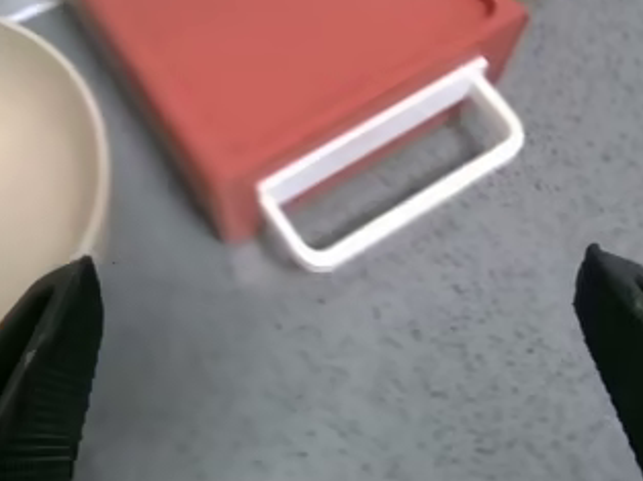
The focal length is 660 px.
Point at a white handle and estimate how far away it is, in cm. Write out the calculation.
Location: (465, 82)
Opposite edges: (278, 236), (506, 105)
Span in the image = sqrt((506 - 278)**2 + (236 - 105)**2) = 263 px
Actual span ~ 15.0 cm
Depth = focal length * actual span / span in the image = 660 * 15.0 / 263 = 37.6 cm
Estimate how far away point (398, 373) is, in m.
0.370
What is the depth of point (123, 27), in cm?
34.4
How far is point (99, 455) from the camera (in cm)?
35.5
